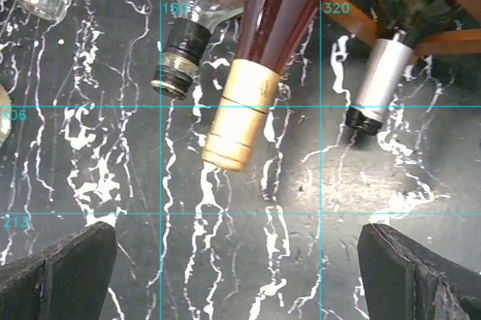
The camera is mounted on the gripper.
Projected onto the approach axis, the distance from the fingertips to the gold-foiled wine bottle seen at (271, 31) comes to 143 millimeters.
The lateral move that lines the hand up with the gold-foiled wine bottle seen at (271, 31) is 16 millimeters right.
